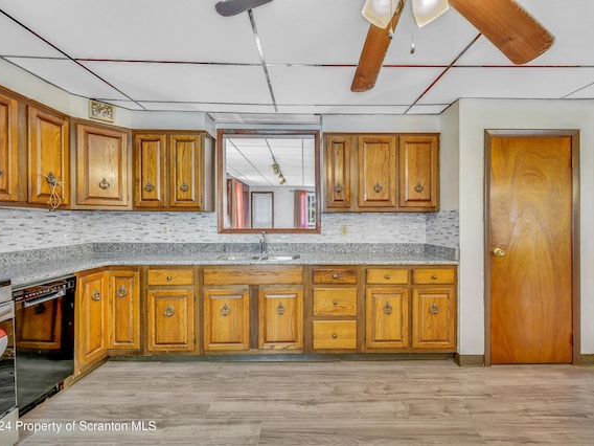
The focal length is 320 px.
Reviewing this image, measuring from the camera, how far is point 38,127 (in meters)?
2.36

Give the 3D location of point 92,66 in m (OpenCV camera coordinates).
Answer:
(-1.37, -1.05, 2.23)

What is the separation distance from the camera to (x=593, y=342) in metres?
2.62

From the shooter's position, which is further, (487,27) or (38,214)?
(38,214)

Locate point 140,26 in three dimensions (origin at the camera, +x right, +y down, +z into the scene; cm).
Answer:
(-83, -105, 176)

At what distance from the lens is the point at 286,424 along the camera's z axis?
1944mm

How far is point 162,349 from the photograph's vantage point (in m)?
2.77

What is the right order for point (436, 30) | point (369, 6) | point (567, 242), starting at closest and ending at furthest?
1. point (369, 6)
2. point (436, 30)
3. point (567, 242)

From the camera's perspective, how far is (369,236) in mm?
3302

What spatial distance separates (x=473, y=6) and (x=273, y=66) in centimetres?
132

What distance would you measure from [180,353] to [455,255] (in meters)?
2.48

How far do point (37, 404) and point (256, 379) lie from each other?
1.41m

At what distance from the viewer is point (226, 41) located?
74.0 inches

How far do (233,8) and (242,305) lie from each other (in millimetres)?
2145

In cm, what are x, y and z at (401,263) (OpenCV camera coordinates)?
(89, 34, 271)

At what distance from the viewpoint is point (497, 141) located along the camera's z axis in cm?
264

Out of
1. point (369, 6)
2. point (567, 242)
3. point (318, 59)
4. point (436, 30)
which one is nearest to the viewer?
point (369, 6)

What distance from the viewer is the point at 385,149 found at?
3012 mm

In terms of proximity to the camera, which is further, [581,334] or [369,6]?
[581,334]

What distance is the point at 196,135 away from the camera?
3027 mm

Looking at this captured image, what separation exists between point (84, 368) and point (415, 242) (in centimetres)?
305

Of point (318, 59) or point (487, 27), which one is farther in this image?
point (318, 59)

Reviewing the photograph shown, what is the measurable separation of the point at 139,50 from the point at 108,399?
228 cm
